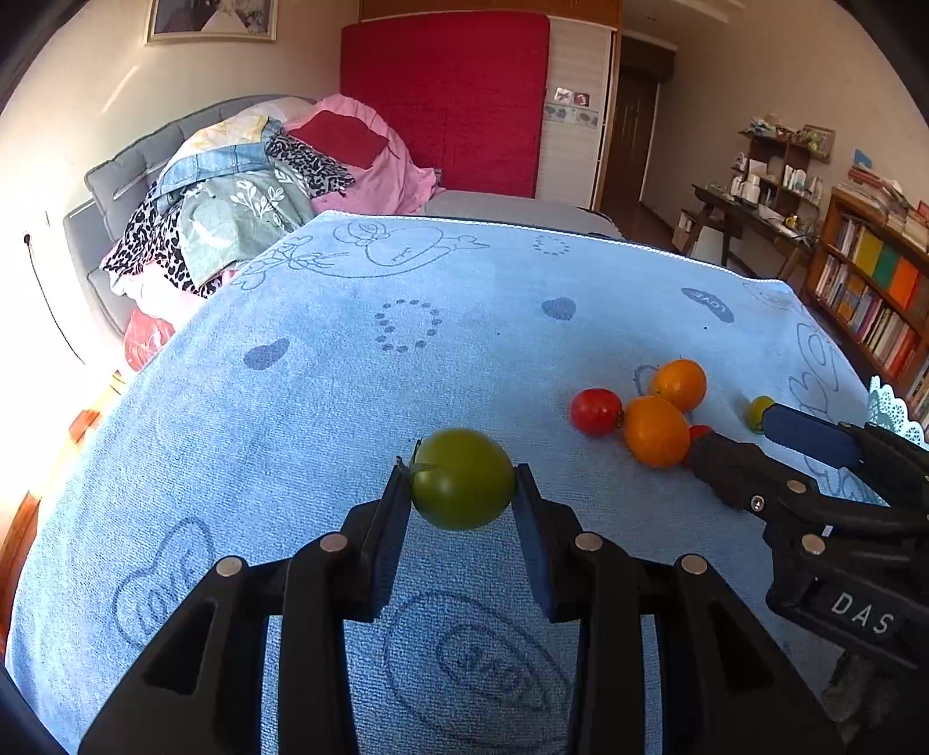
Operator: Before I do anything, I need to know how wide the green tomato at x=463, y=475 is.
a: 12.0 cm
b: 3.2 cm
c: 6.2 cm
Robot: b
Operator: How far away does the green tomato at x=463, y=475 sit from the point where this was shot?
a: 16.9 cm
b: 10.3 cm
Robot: b
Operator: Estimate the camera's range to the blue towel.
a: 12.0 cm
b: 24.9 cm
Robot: b
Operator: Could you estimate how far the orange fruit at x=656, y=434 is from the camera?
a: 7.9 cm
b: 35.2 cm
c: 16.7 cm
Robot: c
